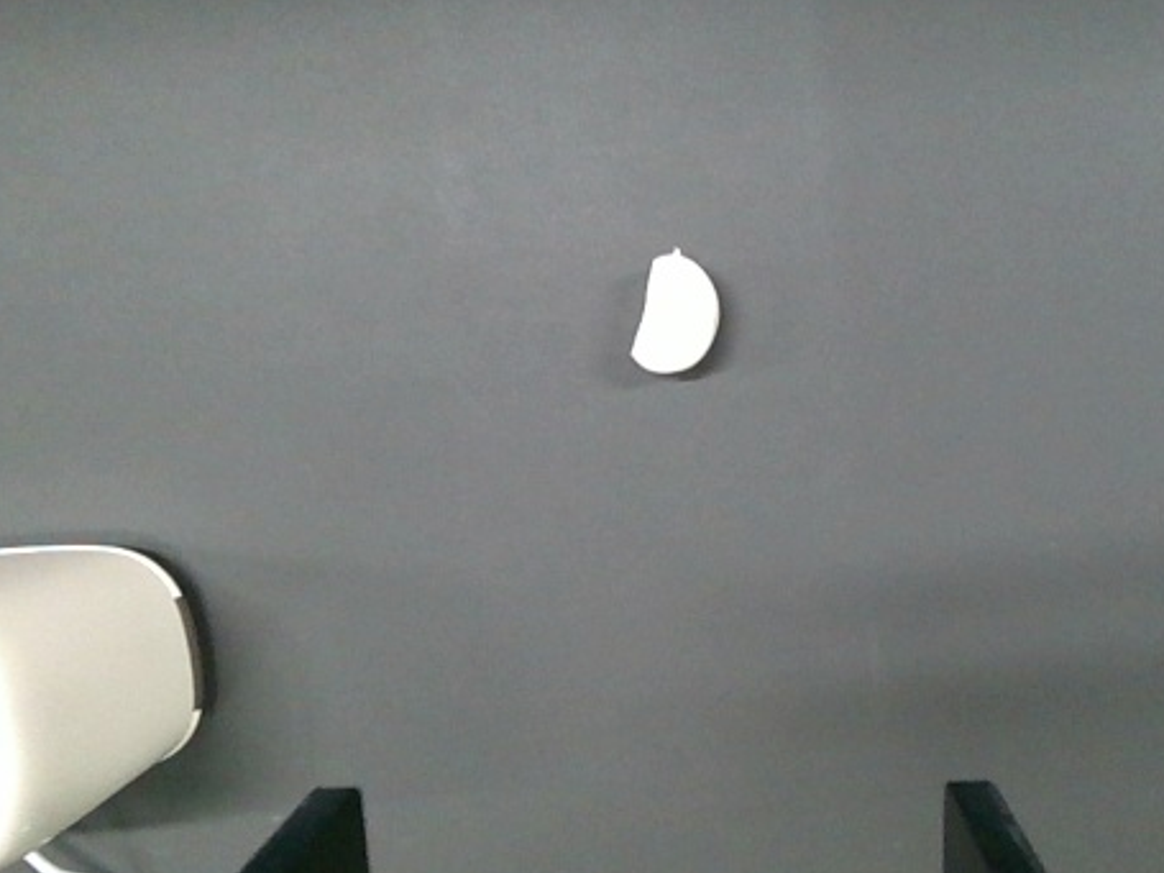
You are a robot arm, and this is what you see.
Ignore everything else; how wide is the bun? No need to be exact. 44 millimeters
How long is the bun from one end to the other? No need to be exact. 65 millimeters
